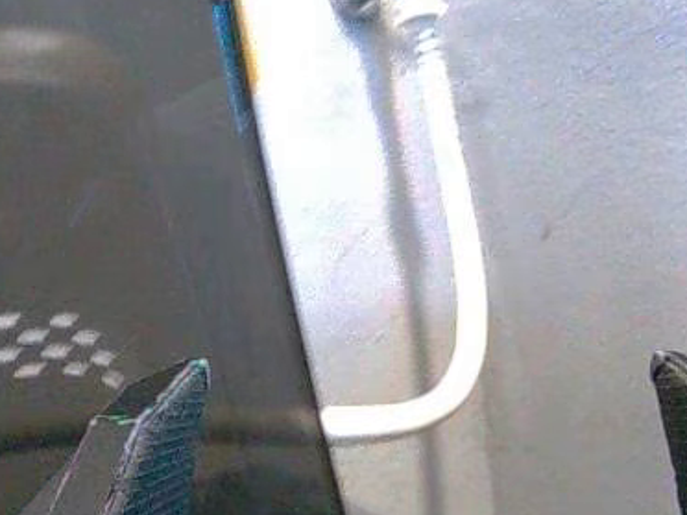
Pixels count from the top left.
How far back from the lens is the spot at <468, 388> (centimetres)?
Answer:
47.0 cm.
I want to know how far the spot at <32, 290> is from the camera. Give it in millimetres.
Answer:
237 mm.
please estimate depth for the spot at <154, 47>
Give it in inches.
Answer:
11.0 in.
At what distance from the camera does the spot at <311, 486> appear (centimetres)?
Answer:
30.3 cm.
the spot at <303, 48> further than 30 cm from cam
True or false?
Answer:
True.
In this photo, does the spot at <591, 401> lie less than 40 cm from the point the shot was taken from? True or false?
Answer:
False.
